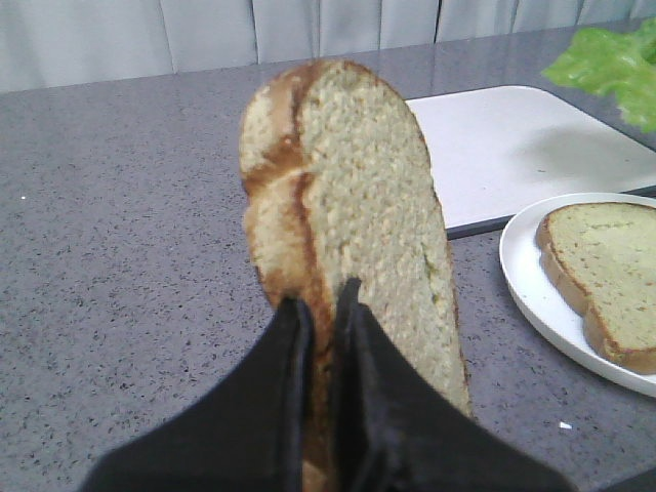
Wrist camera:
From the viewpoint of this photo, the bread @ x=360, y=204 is 0.13 meters away.
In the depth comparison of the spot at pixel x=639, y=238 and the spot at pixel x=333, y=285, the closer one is the spot at pixel x=333, y=285.
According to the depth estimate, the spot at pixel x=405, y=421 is 0.07 meters from the camera.
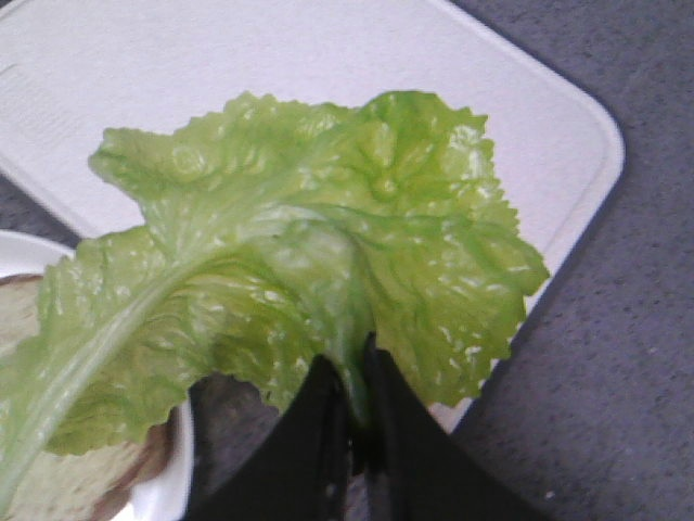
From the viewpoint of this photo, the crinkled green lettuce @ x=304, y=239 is 0.12 meters away.
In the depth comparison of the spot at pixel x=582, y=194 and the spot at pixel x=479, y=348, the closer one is the spot at pixel x=479, y=348.
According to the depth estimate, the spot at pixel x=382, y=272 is 0.13 meters from the camera.
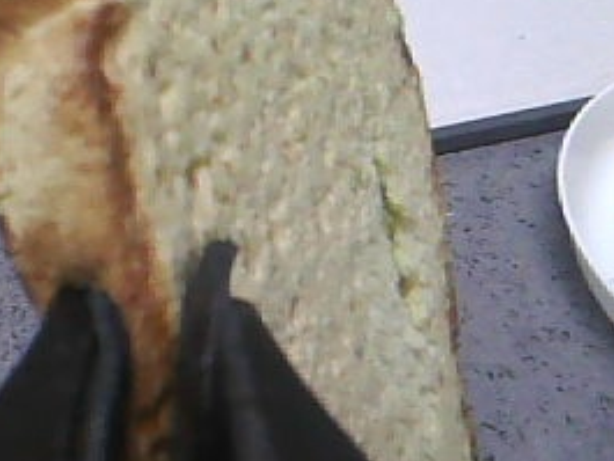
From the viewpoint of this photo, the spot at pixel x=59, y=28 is 0.11 meters away.
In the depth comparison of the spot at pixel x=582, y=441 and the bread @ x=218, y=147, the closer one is the bread @ x=218, y=147.
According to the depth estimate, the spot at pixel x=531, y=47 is 0.43 meters from the camera.
